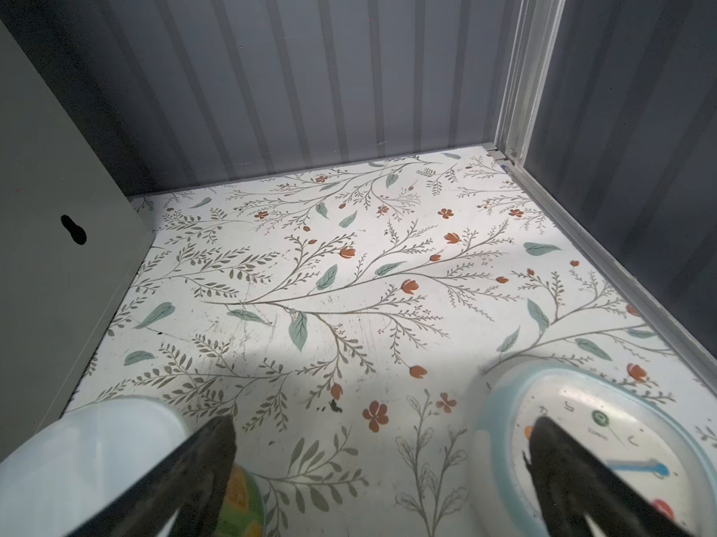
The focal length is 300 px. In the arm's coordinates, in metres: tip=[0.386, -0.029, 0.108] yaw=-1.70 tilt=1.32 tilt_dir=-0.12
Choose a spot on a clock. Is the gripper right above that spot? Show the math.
Clock: at (628, 433)
Spot straight below the gripper: (387, 512)
Error right in the picture ≈ 0.122 m
Error up in the picture ≈ 0.022 m
Picture right, in the arm's axes = (cos(yaw), sin(yaw)) = (cos(-1.70), sin(-1.70)) = (-0.129, -0.992)
Picture up, in the arm's axes = (-sin(yaw), cos(yaw)) = (0.992, -0.129)
Move = error right · picture right + error up · picture up = 0.122 · (-0.129, -0.992) + 0.022 · (0.992, -0.129) = (0.006, -0.124) m
New position = tip + move = (0.386, -0.029) + (0.006, -0.124) = (0.392, -0.153) m
Distance to move = √(0.006² + (-0.124)²) = 0.124 m
Lined up (within 0.02 m)? 0.124 ≥ 0.02, so no
